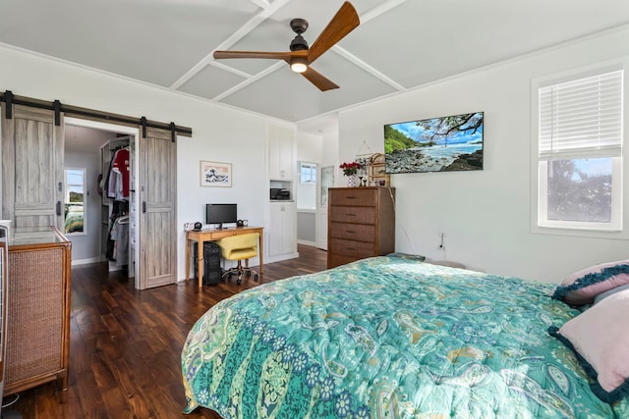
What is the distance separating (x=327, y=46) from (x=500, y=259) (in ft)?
9.18

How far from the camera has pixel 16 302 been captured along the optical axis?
1631mm

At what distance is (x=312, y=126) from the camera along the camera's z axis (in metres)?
5.77

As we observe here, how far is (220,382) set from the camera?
132cm

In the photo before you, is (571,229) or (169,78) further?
(169,78)

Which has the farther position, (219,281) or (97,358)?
(219,281)

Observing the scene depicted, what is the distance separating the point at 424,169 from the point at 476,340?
285 centimetres

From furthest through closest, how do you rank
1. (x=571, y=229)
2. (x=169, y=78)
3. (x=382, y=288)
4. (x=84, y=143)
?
(x=84, y=143) > (x=169, y=78) > (x=571, y=229) > (x=382, y=288)

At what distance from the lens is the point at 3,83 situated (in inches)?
111

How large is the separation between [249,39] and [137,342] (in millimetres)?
2855

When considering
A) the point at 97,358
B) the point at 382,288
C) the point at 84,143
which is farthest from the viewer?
the point at 84,143

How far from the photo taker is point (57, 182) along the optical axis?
10.1ft

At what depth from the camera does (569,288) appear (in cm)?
139

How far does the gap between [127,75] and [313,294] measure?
12.0 feet

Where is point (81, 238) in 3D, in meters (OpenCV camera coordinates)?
(-4.17, 0.53, 5.02)

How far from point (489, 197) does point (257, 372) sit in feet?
10.1

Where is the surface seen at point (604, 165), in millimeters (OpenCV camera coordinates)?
(2675, -407, 2586)

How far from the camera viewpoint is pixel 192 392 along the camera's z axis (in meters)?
1.48

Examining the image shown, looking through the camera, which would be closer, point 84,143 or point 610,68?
point 610,68

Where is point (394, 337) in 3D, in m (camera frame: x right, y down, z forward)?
(0.31, 0.49, 1.09)

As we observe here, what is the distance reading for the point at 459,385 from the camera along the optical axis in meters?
0.83

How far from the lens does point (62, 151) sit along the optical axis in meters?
3.13

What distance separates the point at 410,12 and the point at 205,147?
3332 millimetres
